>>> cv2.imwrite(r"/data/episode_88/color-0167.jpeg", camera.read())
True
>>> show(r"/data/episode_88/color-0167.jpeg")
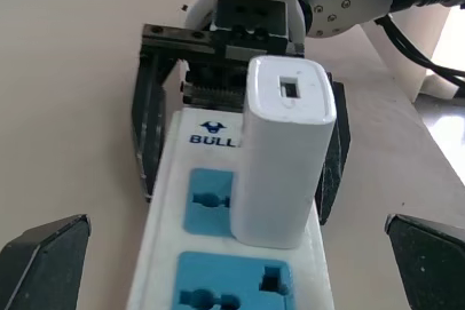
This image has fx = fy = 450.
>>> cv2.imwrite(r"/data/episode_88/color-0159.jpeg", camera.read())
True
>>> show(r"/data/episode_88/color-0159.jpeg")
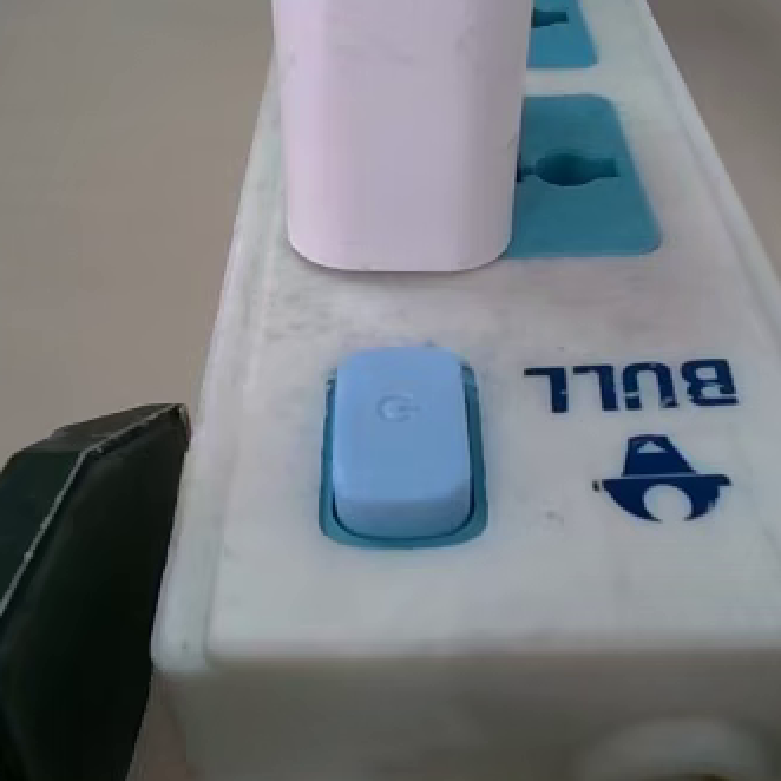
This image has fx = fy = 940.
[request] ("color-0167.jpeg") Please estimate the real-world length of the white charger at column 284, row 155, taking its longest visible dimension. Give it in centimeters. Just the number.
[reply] 6.0
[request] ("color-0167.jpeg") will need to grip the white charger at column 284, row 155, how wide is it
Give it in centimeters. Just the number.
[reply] 2.4
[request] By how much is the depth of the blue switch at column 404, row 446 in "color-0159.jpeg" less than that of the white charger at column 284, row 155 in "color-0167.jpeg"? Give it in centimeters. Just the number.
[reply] 5.3
